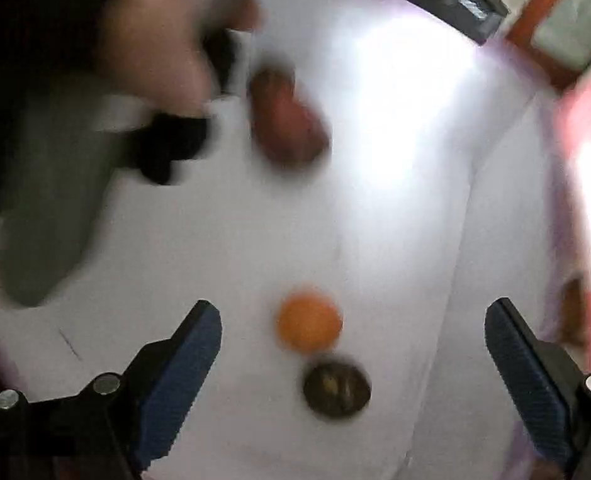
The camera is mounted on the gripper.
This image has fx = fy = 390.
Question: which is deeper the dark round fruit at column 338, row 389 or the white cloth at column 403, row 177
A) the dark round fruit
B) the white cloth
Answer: B

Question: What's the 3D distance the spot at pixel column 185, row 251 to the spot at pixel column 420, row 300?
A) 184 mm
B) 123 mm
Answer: A

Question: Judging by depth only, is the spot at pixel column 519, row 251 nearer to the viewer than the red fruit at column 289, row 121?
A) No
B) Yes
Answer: B

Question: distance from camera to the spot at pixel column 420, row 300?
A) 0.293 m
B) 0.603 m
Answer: A

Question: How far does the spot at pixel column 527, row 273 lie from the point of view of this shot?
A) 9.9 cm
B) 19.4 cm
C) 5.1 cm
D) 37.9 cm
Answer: B

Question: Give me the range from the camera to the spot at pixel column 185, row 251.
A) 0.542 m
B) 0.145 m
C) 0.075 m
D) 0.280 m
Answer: D

